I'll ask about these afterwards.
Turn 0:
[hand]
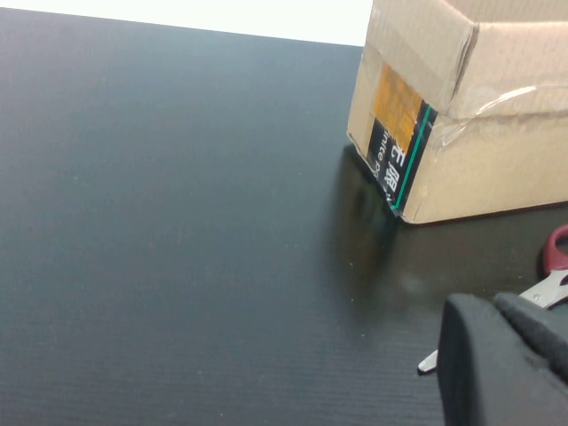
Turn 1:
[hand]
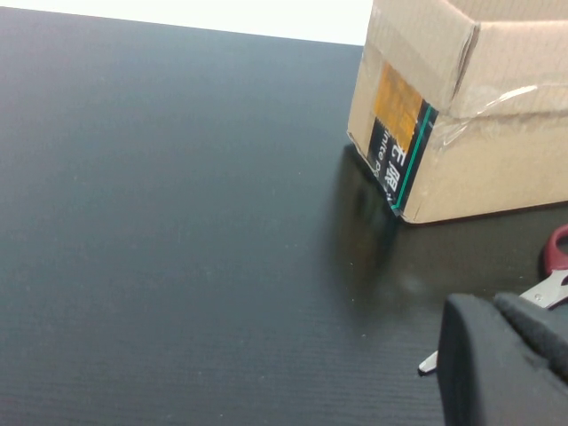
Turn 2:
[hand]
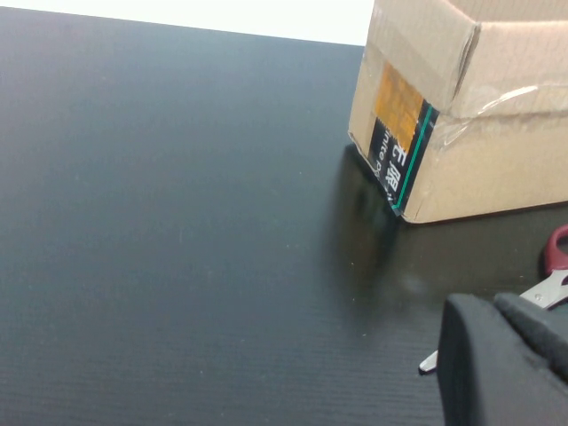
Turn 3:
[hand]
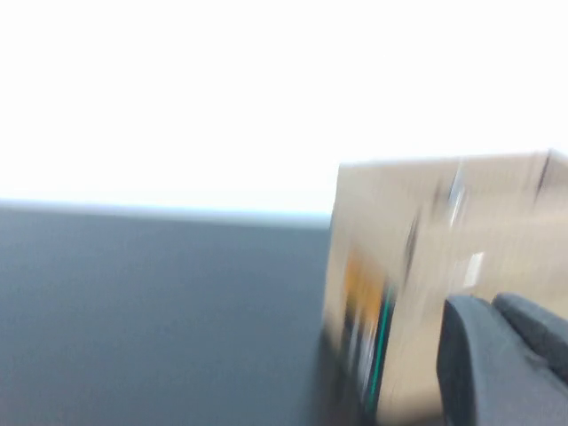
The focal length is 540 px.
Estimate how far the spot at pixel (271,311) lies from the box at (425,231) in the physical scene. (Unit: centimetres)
20.9
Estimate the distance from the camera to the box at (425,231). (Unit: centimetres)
30.2
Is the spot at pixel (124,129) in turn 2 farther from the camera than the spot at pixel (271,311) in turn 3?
No
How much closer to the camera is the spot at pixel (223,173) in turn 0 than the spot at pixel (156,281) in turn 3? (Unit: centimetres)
13.4
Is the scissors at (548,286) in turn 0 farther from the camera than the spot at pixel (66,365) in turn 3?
No
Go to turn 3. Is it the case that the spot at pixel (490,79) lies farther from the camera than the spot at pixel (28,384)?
Yes
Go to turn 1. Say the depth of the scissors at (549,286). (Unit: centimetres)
31.2
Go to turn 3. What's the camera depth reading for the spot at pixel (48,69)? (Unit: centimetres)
52.1
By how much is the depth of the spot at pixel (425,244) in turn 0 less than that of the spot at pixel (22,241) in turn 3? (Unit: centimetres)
20.7
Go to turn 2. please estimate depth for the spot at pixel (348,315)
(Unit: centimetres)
28.5
